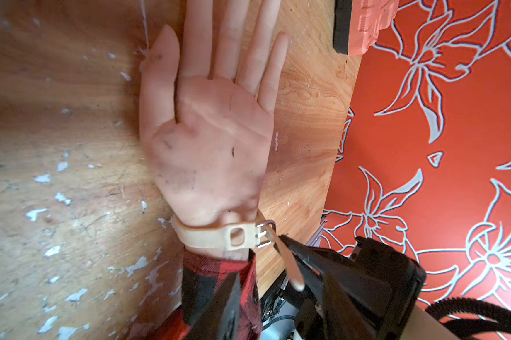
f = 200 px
how far in front of the tool tip is the red plaid sleeve, along the approach
3 centimetres
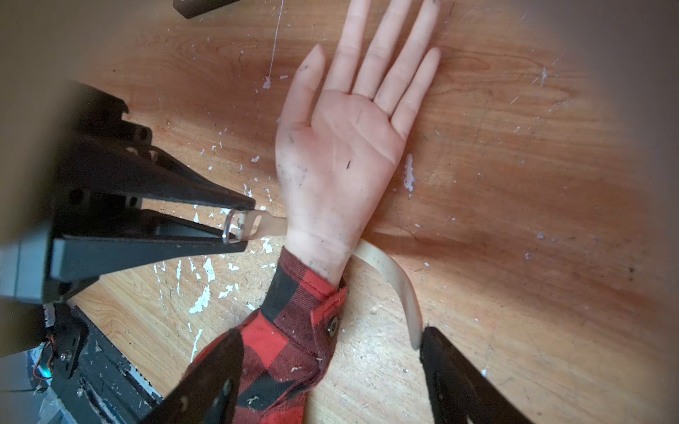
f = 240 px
how far in front of the tool tip is the red-and-black plaid sleeve, along the approach
4 centimetres
